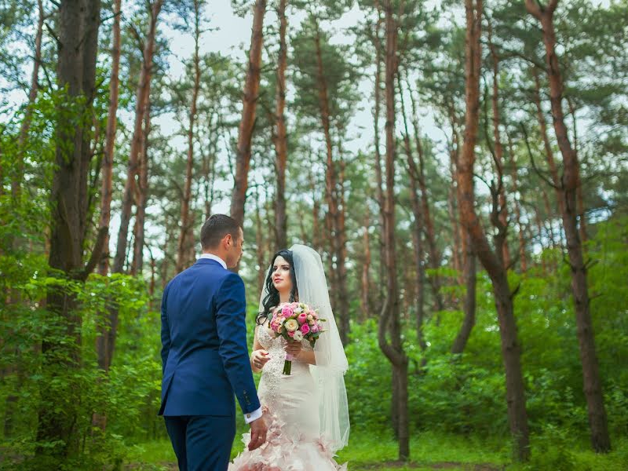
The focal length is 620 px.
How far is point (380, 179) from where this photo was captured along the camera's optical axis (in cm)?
1357

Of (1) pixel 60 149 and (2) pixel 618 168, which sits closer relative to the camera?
(1) pixel 60 149

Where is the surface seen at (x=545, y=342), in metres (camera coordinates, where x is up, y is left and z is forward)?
(-2.36, -5.11, 13.75)

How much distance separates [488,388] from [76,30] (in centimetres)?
1106

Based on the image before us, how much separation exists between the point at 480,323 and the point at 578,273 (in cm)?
571

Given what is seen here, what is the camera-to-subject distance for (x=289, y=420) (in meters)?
5.29

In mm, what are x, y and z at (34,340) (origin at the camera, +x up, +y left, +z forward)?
(-966, 2573, 5705)

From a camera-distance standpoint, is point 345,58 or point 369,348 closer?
point 369,348

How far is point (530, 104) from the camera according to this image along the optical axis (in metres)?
22.3

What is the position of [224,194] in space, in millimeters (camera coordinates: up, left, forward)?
(1825, 3947, 27493)

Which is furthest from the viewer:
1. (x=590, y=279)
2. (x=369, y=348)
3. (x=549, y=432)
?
(x=369, y=348)

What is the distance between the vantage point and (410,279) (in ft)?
107

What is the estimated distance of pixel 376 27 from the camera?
16940 mm

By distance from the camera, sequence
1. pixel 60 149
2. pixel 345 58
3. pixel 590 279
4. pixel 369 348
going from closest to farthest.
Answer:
pixel 60 149
pixel 590 279
pixel 369 348
pixel 345 58

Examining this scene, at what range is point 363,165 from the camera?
3085cm

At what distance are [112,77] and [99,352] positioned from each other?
216 inches

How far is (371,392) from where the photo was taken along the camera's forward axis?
52.3ft

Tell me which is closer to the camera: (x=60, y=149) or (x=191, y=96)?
(x=60, y=149)

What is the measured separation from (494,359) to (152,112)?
13.9 m

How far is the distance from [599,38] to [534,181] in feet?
33.5

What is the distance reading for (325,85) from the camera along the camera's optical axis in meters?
21.8

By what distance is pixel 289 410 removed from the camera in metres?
5.31

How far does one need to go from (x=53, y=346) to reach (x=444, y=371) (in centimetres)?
1038
